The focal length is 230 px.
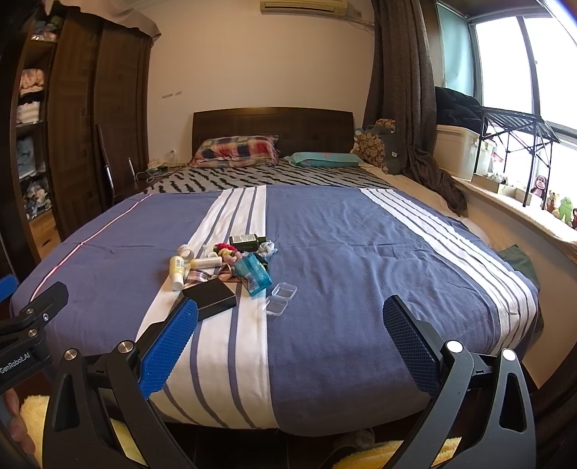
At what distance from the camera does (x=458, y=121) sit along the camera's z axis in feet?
3.278

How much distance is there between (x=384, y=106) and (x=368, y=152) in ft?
1.667

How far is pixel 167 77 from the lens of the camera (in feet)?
5.230

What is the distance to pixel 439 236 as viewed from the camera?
58.5 centimetres

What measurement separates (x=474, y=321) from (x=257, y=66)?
2.242 m

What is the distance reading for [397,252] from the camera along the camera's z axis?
1.652 ft

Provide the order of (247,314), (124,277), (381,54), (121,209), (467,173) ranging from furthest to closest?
(381,54) > (467,173) > (121,209) > (124,277) > (247,314)

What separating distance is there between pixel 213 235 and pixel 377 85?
1997 millimetres

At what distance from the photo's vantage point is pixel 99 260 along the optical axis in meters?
0.429

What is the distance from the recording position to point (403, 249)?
520 mm

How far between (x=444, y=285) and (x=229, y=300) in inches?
15.93

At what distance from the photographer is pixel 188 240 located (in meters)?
0.550

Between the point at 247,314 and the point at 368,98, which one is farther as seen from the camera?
the point at 368,98

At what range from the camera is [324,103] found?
1.818m

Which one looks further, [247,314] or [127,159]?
[127,159]

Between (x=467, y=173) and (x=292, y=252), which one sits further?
(x=467, y=173)

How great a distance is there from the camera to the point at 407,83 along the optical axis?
1148 millimetres

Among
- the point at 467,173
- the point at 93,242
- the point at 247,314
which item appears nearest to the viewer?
the point at 247,314

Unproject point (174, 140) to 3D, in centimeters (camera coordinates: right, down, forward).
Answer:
(-109.8, -90.5, 186.9)

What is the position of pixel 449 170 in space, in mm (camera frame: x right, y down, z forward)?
(985, -393, 1102)

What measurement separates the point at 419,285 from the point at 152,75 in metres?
2.608

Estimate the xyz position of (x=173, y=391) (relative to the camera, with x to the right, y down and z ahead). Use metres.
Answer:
(-0.162, 0.219, 0.233)

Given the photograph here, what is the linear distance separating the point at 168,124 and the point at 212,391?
227.6cm
